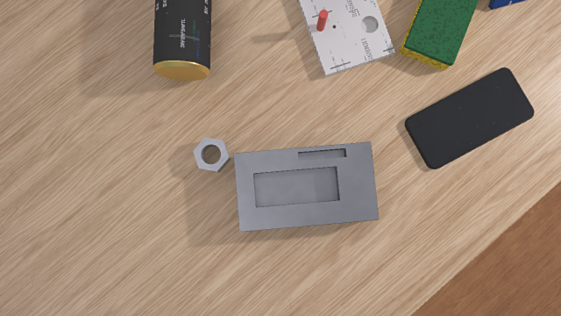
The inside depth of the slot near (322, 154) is 0.015m.
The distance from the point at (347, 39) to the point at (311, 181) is 0.184m.
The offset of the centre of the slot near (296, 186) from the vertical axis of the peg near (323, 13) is 0.203m.
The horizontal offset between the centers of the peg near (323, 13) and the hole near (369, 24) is 0.062m.
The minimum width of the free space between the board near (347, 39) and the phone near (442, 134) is 0.079m.
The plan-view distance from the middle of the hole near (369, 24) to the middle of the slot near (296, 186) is 0.225m.
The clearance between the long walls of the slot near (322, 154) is 0.010m.
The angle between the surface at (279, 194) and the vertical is 90°.
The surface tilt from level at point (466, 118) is 0°.
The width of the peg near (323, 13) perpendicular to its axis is 0.010m.
